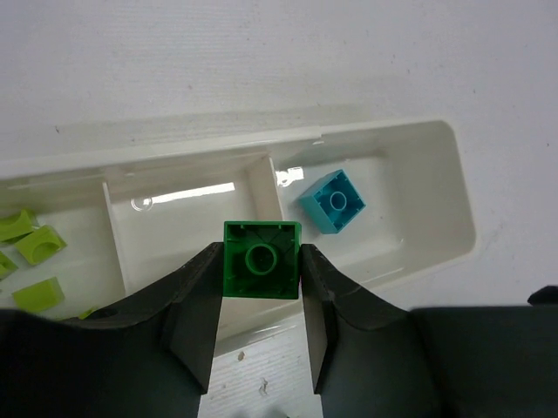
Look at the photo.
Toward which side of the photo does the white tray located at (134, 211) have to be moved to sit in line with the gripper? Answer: right
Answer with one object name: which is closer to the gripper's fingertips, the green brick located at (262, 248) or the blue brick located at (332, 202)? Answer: the green brick
